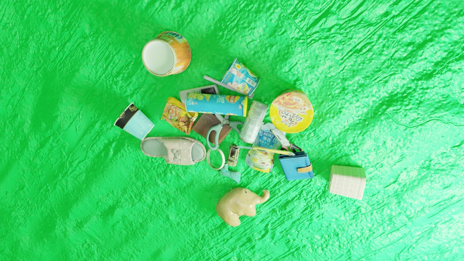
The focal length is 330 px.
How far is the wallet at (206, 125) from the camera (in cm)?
123.1
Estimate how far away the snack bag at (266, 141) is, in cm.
121.0
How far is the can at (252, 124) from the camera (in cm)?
115.4
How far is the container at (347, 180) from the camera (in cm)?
115.9
